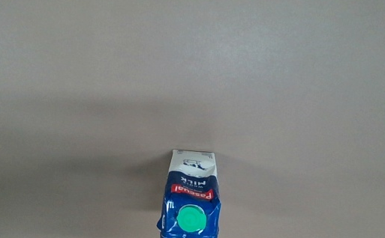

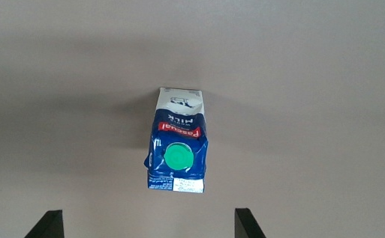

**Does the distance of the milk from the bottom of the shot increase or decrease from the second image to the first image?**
decrease

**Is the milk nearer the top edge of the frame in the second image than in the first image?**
yes

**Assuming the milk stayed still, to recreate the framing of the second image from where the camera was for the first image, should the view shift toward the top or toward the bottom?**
toward the bottom

